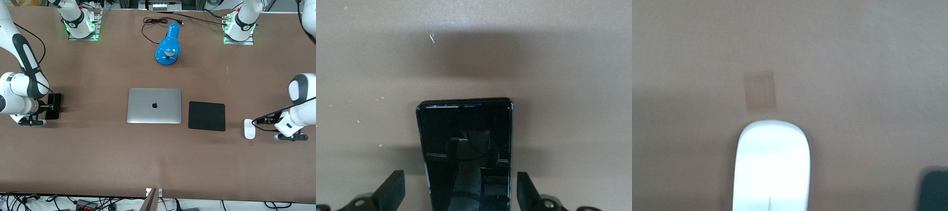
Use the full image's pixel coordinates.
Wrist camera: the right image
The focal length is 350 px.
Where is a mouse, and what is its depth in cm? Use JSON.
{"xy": [772, 190], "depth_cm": 28.2}
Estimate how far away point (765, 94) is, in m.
0.274
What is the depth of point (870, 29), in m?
0.269
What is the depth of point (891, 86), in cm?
27.8
